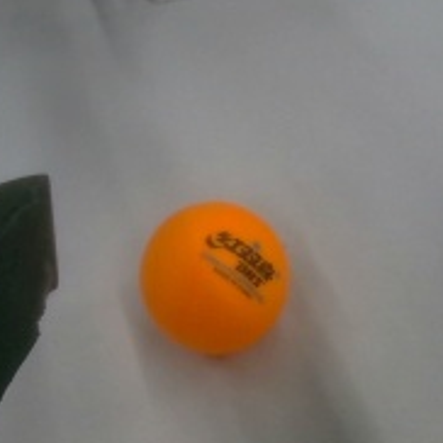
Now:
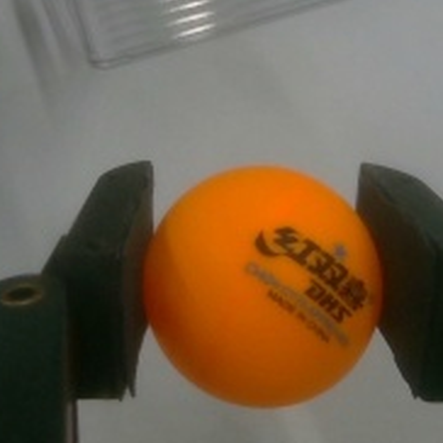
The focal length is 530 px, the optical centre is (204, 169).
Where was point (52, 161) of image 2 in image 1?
[116, 84]
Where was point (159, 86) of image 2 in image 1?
[215, 17]
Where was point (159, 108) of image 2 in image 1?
[216, 36]
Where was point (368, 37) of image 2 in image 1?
out of view
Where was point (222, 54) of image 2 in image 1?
out of view
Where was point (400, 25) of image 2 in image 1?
out of view
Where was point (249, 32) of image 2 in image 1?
out of view
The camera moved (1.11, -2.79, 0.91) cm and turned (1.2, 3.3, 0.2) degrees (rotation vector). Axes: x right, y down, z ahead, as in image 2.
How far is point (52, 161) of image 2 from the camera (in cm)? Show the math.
In image 1: (116, 84)
Lens distortion: small
Without the rotation = (116, 84) rotated by (-1.2, -3.3, -0.2) degrees = (84, 95)
Parallax in y = 95 - 161 = -66 px
Pixels from centre = 95 - 169 = -74 px
Depth = (focal length * move down - pixels from centre * move ahead) / parallax = (530 * (-2.79) - (-74) * 0.91) / (-66) = (-1478.7 - (-67.34)) / (-66) = -1411.36 / (-66) = 21.4 cm
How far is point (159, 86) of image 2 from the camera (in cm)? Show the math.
In image 1: (215, 17)
Lens distortion: small
Without the rotation = (215, 17) rotated by (-1.2, -3.3, -0.2) degrees = (184, 29)
Parallax in y = 29 - 86 = -57 px
Pixels from centre = 29 - 169 = -140 px
Depth = (focal length * move down - pixels from centre * move ahead) / parallax = (530 * (-2.79) - (-140) * 0.91) / (-57) = (-1478.7 - (-127.4)) / (-57) = -1351.3 / (-57) = 23.7 cm
